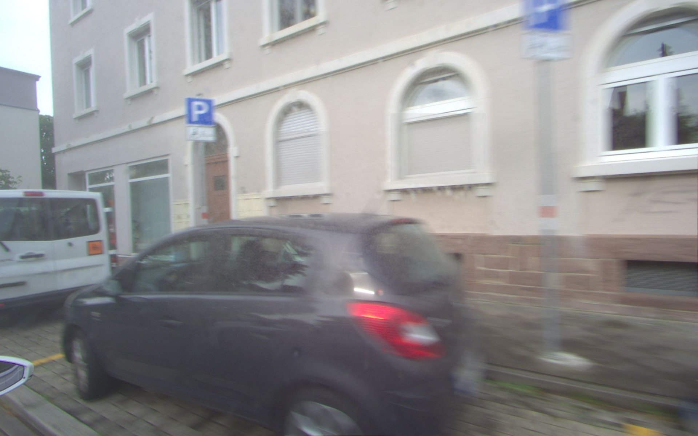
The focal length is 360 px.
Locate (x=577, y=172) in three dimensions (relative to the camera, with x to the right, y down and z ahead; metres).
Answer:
(2.88, -0.64, 4.50)

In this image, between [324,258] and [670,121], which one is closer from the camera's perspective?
[324,258]

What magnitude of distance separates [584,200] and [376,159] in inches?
120

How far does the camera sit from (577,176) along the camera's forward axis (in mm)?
4509

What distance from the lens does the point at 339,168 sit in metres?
6.49

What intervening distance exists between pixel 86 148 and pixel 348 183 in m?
10.4

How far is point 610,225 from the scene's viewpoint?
14.5ft

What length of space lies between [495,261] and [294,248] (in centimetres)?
384

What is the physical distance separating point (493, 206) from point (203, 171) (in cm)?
692

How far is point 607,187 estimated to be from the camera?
442cm

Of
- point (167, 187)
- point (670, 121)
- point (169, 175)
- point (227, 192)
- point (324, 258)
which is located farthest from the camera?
point (167, 187)

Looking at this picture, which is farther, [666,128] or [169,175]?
[169,175]

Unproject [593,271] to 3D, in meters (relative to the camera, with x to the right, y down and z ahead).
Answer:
(3.06, 0.57, 4.46)

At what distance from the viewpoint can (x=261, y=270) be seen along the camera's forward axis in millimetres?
2583

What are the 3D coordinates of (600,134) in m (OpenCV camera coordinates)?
(3.09, -1.07, 4.40)

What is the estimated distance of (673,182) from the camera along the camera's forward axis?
4.10 m

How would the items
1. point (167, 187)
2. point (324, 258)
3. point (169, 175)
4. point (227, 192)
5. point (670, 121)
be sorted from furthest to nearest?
point (167, 187) → point (169, 175) → point (227, 192) → point (670, 121) → point (324, 258)

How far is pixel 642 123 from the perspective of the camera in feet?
20.5

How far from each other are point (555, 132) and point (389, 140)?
2.38 meters

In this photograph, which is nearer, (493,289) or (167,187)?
(493,289)

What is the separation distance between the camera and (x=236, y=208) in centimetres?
798

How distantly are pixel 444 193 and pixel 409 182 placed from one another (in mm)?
558

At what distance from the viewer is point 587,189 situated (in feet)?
14.8
